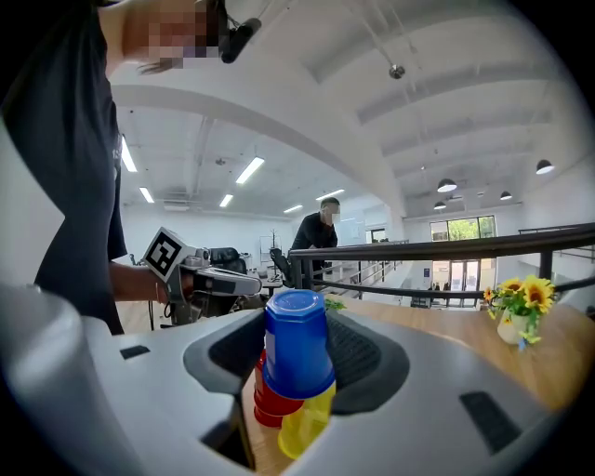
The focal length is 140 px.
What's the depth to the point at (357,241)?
About 5.1m.
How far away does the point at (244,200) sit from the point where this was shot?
About 6.0m.
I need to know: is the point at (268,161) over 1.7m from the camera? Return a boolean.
True
